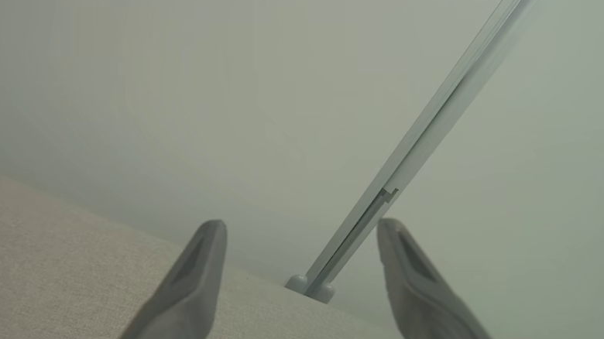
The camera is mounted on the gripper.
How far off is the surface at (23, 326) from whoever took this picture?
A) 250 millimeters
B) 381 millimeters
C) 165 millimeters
A)

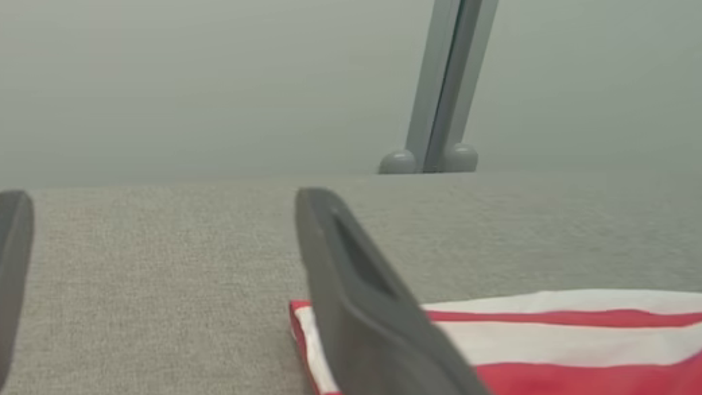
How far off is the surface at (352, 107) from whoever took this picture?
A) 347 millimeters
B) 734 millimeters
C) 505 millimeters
B)

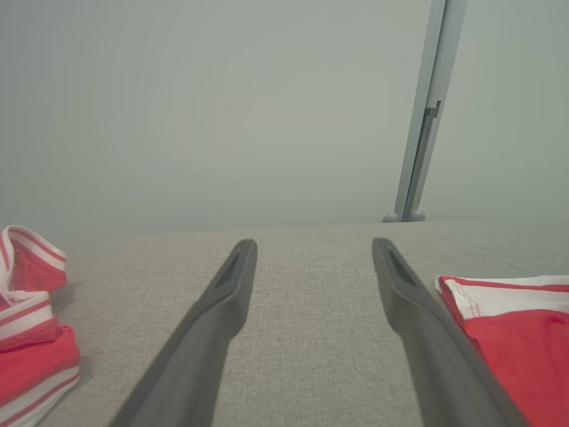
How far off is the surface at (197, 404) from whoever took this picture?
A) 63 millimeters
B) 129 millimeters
A)

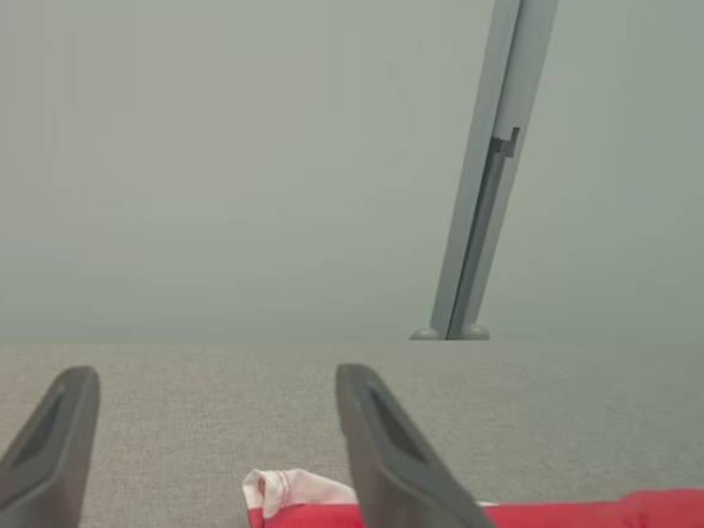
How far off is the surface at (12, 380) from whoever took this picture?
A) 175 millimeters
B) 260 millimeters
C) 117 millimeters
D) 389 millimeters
D)

